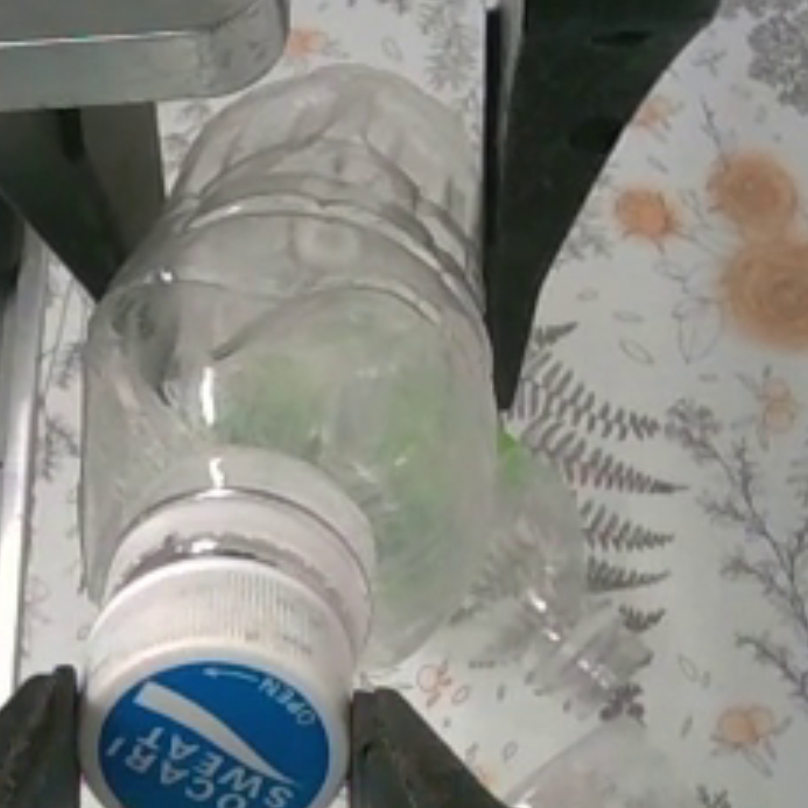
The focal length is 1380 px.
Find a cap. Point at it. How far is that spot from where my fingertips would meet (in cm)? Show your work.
Where the fingertips would meet: pixel (218, 717), depth ≈ 14.9 cm
Cap: pixel (215, 701), depth ≈ 14.2 cm
Forward = object depth − fingertip depth = 14.2 − 14.9 = -0.7 cm
Right of the fingertips ≈ 0.0 cm
Down from the fingertips ≈ -0.3 cm
Straight-line distance = √(forward² + right² + down²) = √((-0.7)² + 0.0² + (-0.3)²) = 0.8 cm
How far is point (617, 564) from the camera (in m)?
0.429
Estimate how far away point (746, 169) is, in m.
0.483
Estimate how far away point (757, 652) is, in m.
0.415
